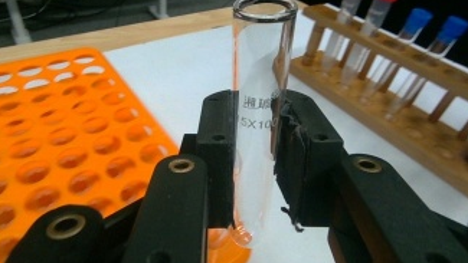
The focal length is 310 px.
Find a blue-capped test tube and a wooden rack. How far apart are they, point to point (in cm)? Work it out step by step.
Blue-capped test tube: pixel (455, 25), depth ≈ 25.8 cm
Wooden rack: pixel (467, 163), depth ≈ 29.0 cm
Offset across the image ≈ 12.6 cm
Depth offset = 29.0 - 25.8 = 3.2 cm
Total distance = sqrt(offset across the image^2 + depth offset^2) = sqrt(12.6^2 + 3.2^2) = 13.0 cm
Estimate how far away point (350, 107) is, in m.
0.345
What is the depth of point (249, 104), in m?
0.073
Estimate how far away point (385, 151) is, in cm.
30.9
